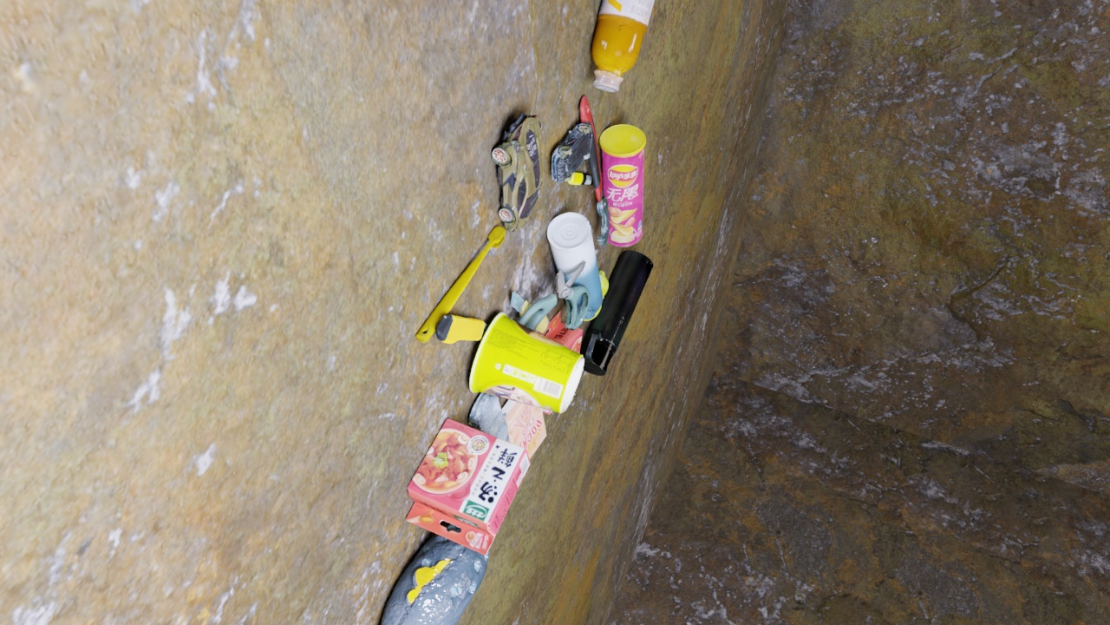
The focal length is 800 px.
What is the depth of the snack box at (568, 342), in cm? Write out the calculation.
Opposite edges: (561, 307), (560, 411)
Physical span across the line of sight ≈ 16.7 cm
Span in pixels = √((561 − 560)² + (411 − 307)²) = 104 px
Depth = focal length × physical span ÷ span in pixels = 800 × 16.7 ÷ 104 = 128.5 cm
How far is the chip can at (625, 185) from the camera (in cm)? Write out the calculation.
Opposite edges: (622, 123), (622, 247)
Physical span across the line of sight ≈ 20.3 cm
Span in pixels = 247 − 123 = 124 px
Depth = focal length × physical span ÷ span in pixels = 800 × 20.3 ÷ 124 = 131.0 cm
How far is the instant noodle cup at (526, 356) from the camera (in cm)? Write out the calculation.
Opposite edges: (477, 346), (579, 384)
Physical span across the line of sight ≈ 14.0 cm
Span in pixels = √((579 − 477)² + (384 − 346)²) = 109 px
Depth = focal length × physical span ÷ span in pixels = 800 × 14.0 ÷ 109 = 102.8 cm
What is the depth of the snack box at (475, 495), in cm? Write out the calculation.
Opposite edges: (486, 433), (440, 536)
Physical span across the line of sight ≈ 13.6 cm
Span in pixels = √((486 − 440)² + (536 − 433)²) = 113 px
Depth = focal length × physical span ÷ span in pixels = 800 × 13.6 ÷ 113 = 96.3 cm
